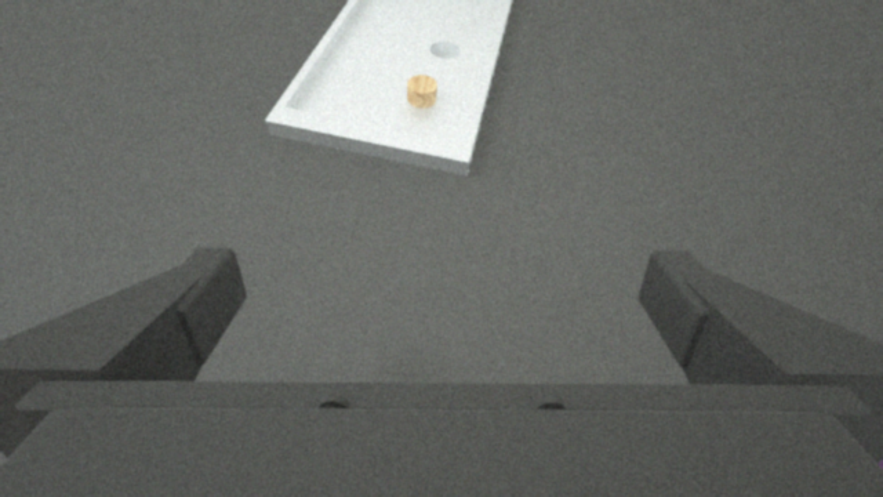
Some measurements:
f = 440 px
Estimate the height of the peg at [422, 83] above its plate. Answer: 0.010 meters
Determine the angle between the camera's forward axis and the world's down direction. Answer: 35 degrees
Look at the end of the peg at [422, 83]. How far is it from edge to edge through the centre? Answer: 0.016 meters
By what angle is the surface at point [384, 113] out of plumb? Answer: 90 degrees
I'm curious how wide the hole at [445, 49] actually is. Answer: 0.020 meters
